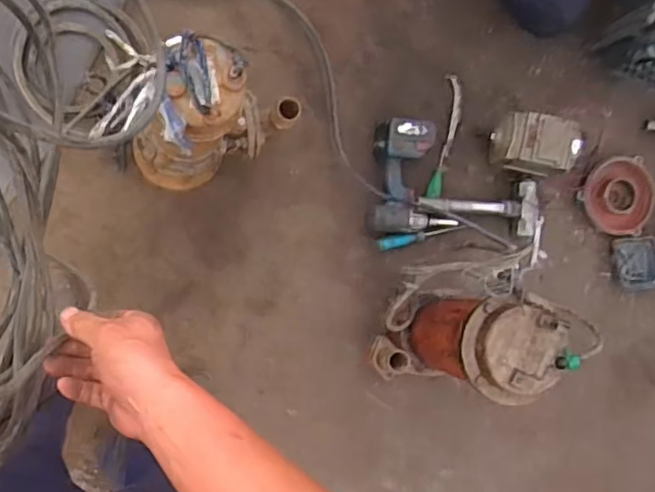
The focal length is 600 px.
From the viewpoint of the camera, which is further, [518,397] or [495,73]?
[495,73]

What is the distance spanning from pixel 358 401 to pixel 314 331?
0.621 feet

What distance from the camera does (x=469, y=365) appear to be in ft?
3.414

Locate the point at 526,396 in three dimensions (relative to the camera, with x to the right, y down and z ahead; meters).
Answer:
(0.324, 0.254, 1.058)

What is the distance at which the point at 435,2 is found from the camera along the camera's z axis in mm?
1523

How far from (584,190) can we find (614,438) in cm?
61.7

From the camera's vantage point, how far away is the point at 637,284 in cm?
157.6

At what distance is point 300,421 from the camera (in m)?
1.322

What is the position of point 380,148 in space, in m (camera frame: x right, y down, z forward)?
(0.108, -0.208, 1.362)

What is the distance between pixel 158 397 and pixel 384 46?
1.160 m

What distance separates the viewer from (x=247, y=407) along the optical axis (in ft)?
4.094

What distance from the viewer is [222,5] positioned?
129.0 cm

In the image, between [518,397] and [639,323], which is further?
[639,323]

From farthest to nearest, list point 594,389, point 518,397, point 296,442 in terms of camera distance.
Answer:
point 594,389
point 296,442
point 518,397

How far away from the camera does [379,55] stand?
1.391 metres

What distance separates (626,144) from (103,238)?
124.4cm

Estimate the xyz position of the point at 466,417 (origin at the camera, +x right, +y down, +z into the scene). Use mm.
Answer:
(310, 395, 1425)

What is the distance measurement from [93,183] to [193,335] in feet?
1.229

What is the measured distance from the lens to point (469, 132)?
1.483 m

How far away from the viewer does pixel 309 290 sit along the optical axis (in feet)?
4.475

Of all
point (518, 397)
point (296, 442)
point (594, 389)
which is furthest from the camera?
point (594, 389)

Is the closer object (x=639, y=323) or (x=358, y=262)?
(x=358, y=262)

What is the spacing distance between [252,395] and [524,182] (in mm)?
803
